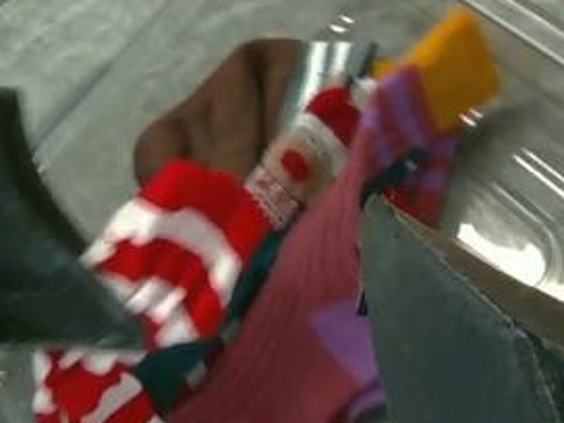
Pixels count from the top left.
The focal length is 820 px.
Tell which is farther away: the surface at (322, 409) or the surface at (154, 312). The surface at (322, 409)
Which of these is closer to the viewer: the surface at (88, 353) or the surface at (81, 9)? The surface at (88, 353)
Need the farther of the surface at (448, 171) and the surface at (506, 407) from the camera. The surface at (448, 171)
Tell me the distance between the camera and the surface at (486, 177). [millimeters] 464 mm
